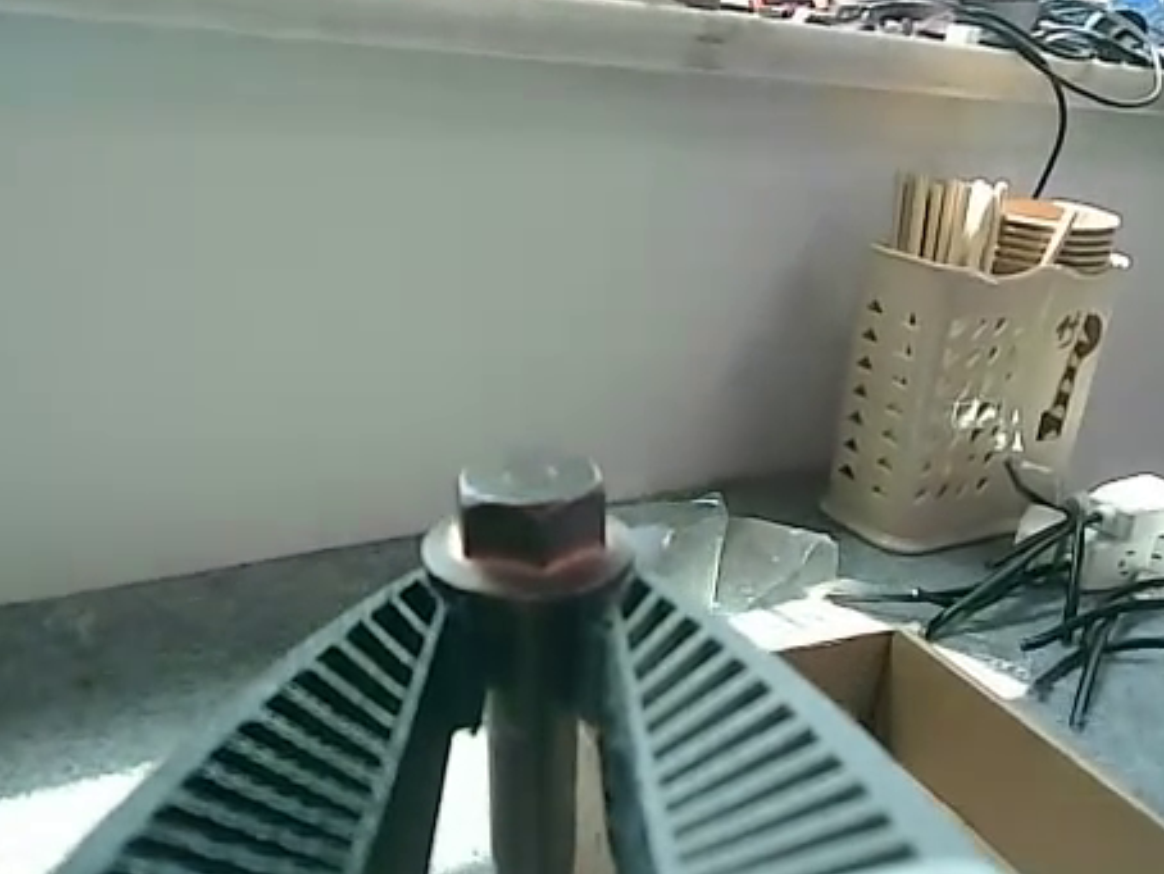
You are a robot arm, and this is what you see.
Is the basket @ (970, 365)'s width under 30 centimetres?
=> Yes
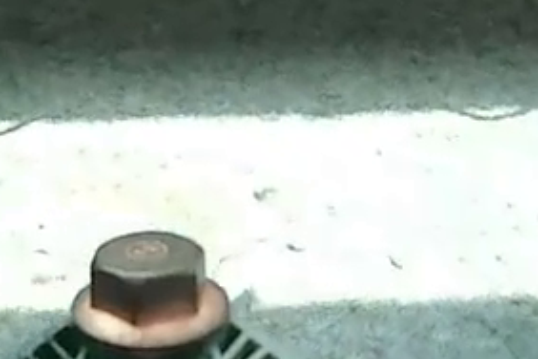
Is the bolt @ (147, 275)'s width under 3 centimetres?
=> Yes
